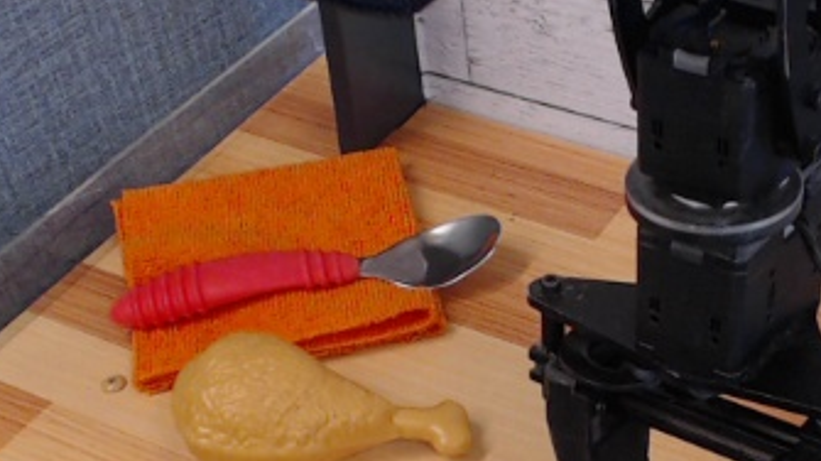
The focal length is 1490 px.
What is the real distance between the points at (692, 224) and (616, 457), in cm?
9.7
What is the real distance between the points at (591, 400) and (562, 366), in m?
0.012
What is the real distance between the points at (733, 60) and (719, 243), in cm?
4.2
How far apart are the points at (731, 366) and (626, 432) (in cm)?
6.0
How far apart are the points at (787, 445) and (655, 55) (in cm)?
10.1
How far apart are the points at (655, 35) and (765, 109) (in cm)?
2.8
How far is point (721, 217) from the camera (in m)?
0.320
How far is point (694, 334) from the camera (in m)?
0.346
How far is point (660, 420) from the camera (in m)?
0.376
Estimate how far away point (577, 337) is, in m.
0.383
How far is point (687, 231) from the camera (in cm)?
32.0
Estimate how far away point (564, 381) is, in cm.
37.6
